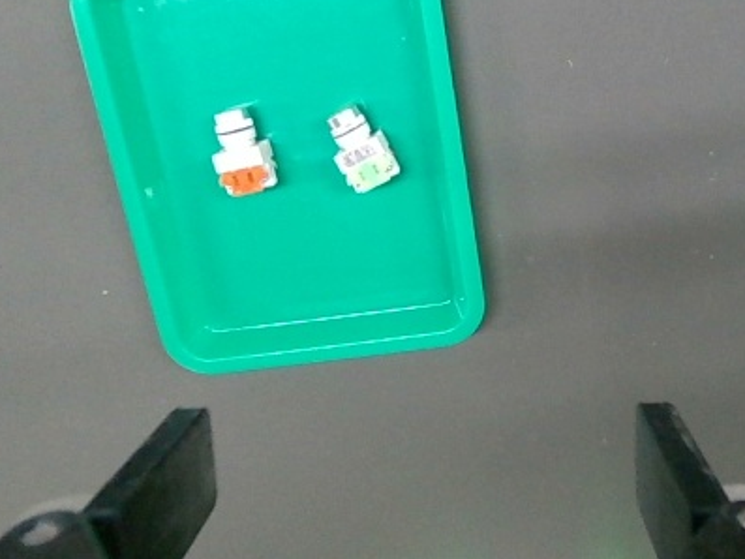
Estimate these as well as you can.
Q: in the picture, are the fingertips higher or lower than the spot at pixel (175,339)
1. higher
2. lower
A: 2
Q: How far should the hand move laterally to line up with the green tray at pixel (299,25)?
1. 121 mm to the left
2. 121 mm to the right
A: 1
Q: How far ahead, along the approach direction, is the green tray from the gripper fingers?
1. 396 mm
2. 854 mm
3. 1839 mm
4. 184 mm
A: 1
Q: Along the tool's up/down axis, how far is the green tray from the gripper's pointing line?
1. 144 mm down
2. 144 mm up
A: 2
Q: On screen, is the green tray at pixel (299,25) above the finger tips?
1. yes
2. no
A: 1
